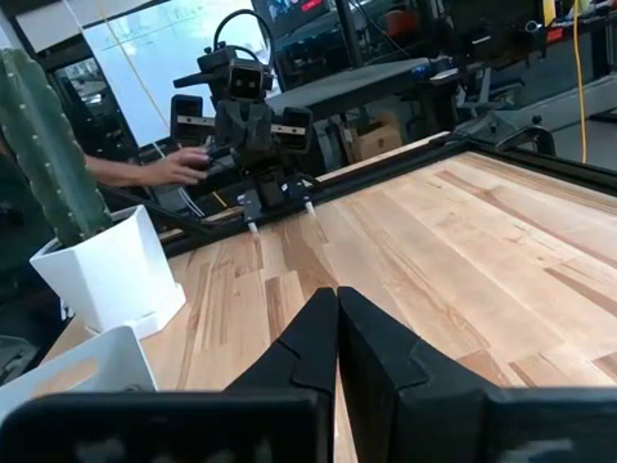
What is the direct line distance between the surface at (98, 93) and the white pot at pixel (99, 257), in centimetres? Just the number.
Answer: 328.7
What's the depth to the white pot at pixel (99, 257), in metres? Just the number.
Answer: 0.471
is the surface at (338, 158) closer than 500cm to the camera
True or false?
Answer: True.
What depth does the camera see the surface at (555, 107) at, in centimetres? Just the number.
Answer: 367.9
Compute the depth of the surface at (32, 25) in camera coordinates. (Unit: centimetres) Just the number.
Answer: 313.0
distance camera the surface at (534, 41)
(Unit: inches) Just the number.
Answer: 88.9
